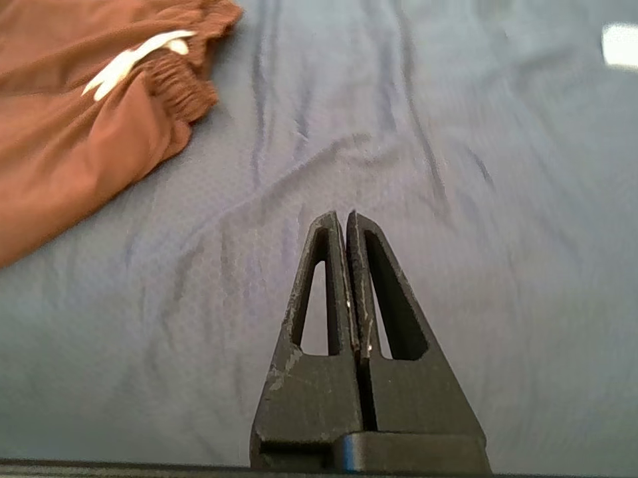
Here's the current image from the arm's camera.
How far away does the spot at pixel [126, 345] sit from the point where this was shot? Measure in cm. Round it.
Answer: roughly 25 centimetres
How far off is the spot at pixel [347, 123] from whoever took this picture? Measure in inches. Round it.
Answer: roughly 15 inches
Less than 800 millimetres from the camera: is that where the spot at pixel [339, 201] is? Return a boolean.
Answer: true
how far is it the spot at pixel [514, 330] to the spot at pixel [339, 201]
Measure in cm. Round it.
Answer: roughly 15 centimetres
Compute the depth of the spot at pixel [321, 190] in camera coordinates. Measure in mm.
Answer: roughly 335 millimetres
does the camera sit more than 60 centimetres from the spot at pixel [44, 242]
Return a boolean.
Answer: false
